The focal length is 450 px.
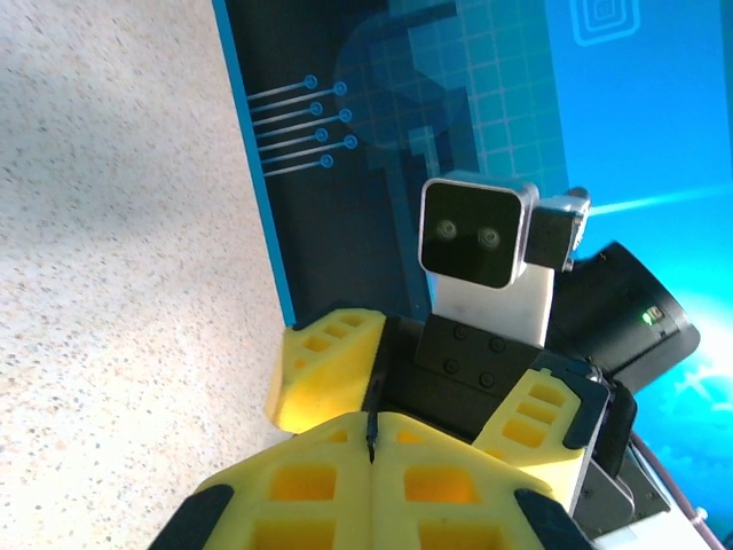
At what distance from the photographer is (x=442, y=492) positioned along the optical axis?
2.80 inches

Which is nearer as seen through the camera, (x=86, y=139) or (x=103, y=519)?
(x=103, y=519)

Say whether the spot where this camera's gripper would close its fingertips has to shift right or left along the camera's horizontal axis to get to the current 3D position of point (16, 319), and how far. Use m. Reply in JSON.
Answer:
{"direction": "left", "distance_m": 0.194}

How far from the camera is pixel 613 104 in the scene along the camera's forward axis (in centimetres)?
56.0

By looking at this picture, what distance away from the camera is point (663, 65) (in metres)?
0.54

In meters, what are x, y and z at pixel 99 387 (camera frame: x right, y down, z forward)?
(-0.175, 0.074, 0.289)

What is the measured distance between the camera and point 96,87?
0.33 m

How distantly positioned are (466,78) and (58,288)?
0.52 metres

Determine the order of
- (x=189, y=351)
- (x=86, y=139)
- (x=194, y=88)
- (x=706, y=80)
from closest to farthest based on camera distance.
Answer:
1. (x=86, y=139)
2. (x=189, y=351)
3. (x=194, y=88)
4. (x=706, y=80)

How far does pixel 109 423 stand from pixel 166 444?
6.2 cm

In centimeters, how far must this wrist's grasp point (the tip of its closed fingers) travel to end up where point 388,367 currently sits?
10.9

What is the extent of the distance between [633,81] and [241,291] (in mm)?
545

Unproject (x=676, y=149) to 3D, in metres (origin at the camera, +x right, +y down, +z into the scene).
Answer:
(0.390, -0.157, 0.555)

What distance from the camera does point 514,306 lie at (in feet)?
0.60

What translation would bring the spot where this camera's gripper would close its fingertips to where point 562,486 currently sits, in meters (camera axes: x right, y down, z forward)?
(0.050, 0.021, 0.021)

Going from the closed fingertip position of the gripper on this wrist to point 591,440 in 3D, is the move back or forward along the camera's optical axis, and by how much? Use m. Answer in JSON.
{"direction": "forward", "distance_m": 0.031}

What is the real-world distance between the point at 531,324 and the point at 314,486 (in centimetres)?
13.5

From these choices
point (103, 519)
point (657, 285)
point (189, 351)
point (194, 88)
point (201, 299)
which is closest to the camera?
point (657, 285)

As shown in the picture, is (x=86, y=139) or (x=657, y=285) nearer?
(x=657, y=285)

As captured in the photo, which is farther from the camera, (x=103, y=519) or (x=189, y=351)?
(x=189, y=351)

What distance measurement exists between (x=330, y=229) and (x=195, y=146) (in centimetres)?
23.9

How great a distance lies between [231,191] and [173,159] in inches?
4.38

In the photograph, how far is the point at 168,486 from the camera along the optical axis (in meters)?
0.34

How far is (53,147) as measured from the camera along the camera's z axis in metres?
0.29

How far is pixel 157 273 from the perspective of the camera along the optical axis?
14.48 inches

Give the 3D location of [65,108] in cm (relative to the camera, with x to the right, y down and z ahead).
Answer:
(-20.6, -11.4, 30.2)

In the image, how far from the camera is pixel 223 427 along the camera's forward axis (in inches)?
16.67
